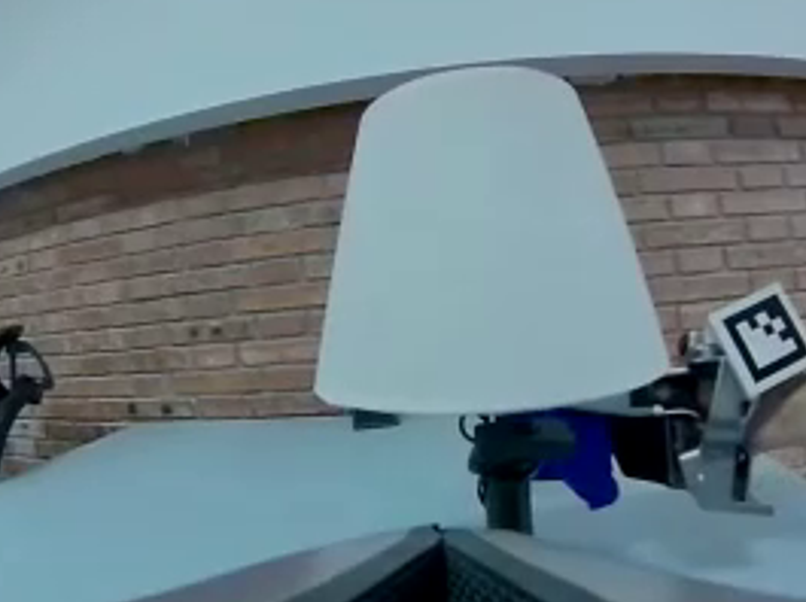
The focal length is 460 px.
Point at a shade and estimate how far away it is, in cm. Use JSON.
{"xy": [485, 266], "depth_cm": 21.0}
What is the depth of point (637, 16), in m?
0.78
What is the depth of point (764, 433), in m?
0.29
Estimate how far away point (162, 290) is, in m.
1.01
